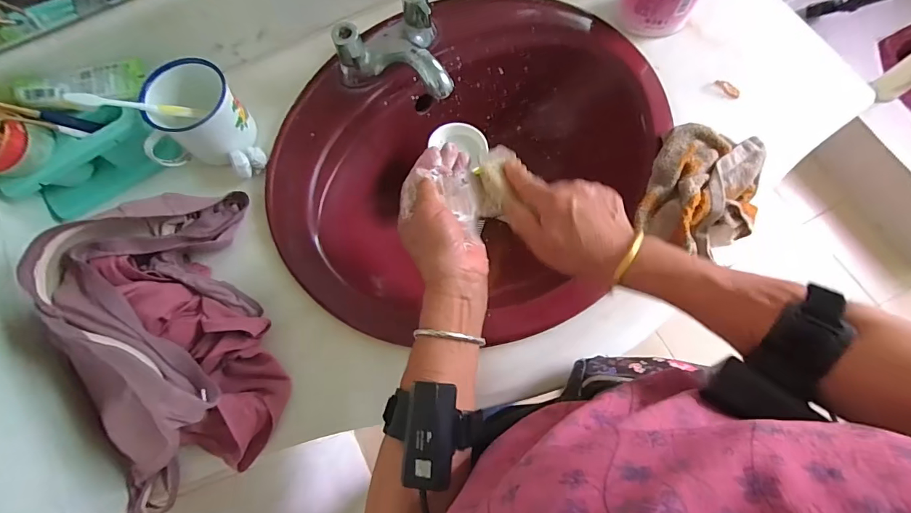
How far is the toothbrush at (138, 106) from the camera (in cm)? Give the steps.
Opposite edges: (62, 97), (206, 113)
Physical size across the line of sight ≈ 16.3 cm
Size in pixels = √((206 - 62)² + (113 - 97)²) = 145 px
Focal length ≈ 420 px
Distance = focal length · physical size / size in pixels = 420 · 16.3 / 145 = 47.2 cm
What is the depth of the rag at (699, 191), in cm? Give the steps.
Opposite edges: (719, 133), (687, 252)
Physical size across the line of sight ≈ 14.2 cm
Size in pixels = √((719 - 687)² + (252 - 133)²) = 123 px
Distance = focal length · physical size / size in pixels = 420 · 14.2 / 123 = 48.5 cm
